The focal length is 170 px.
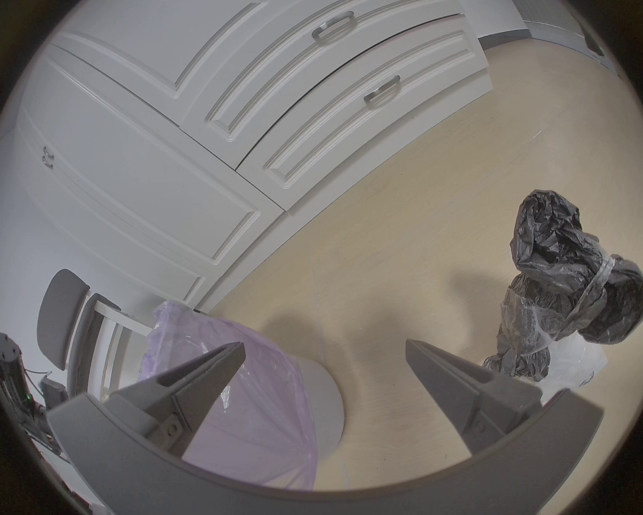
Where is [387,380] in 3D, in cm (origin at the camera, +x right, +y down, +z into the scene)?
(8.8, 16.3, 19.5)

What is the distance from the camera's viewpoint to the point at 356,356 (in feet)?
0.795

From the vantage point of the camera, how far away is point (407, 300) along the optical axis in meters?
0.233

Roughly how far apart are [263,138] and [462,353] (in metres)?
0.528

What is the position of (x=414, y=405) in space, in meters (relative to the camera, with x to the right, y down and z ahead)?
(0.112, 0.179, 0.155)

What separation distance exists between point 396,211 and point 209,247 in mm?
585

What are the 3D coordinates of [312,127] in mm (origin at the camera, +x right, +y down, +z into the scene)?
(-21, -303, 345)

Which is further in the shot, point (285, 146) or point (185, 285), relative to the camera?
point (185, 285)

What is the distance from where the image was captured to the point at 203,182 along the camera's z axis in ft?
1.269

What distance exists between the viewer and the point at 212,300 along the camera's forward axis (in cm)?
77.3

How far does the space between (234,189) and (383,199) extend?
38.5 centimetres

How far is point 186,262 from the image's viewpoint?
565 mm

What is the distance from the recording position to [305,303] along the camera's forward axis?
14.86 inches

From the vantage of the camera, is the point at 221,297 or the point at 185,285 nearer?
the point at 185,285

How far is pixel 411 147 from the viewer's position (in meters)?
0.387

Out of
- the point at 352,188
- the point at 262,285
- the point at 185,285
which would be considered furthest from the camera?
the point at 185,285

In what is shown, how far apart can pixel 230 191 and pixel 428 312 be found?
514 mm

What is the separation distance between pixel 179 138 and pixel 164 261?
1.573 ft

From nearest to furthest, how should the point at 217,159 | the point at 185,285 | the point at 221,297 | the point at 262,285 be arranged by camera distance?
the point at 217,159 → the point at 262,285 → the point at 185,285 → the point at 221,297

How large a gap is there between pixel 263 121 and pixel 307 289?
399 millimetres

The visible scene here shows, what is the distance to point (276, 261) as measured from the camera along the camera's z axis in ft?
1.855

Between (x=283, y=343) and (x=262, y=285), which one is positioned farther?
(x=262, y=285)

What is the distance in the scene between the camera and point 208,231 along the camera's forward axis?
0.496 meters
